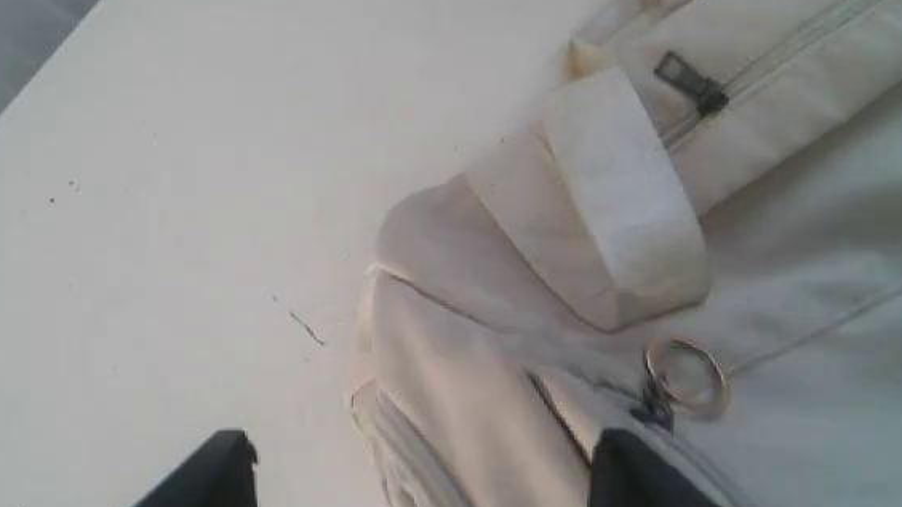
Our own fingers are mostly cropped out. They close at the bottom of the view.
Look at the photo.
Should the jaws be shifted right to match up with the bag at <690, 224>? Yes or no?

yes

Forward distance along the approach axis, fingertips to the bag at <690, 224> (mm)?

155 millimeters

